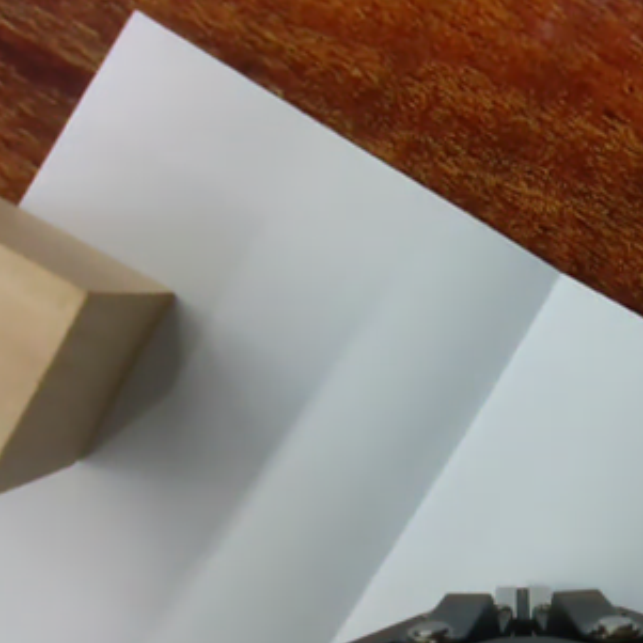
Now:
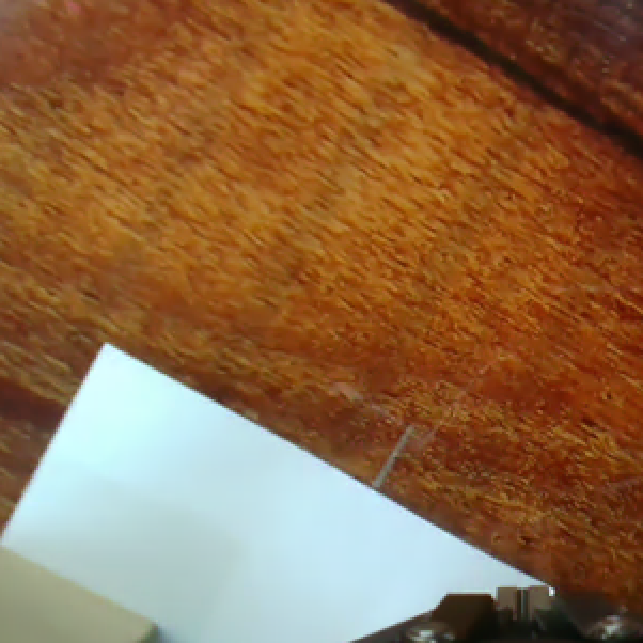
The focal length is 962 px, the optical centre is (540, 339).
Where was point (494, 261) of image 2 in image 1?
out of view
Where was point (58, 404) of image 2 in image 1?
[86, 71]
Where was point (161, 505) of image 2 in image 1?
[183, 176]
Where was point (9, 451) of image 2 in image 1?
[34, 115]
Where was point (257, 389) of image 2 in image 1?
[282, 65]
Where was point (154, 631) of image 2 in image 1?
[171, 299]
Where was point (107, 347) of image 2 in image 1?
[137, 14]
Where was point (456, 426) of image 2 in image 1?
[478, 112]
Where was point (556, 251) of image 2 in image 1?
out of view
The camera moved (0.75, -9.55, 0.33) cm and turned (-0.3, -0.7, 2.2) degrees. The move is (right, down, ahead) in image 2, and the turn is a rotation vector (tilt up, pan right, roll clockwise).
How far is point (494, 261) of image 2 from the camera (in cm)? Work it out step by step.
Match in image 1: out of view, so can't triangulate
Depth: about 28.6 cm
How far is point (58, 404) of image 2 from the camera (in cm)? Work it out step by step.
Match in image 1: (86, 71)
Lens distortion: small
Without the rotation = (86, 71) rotated by (0.3, 0.7, -2.2) degrees = (90, 84)
Parallax in y = 84 - 404 = -320 px
Pixels from centre = 84 - 339 = -255 px
Depth = (focal length * move down - pixels from centre * move ahead) / parallax = (962 * (-9.55) - (-255) * 0.33) / (-320) = (-9187.1 - (-84.15)) / (-320) = -9102.95 / (-320) = 28.4 cm
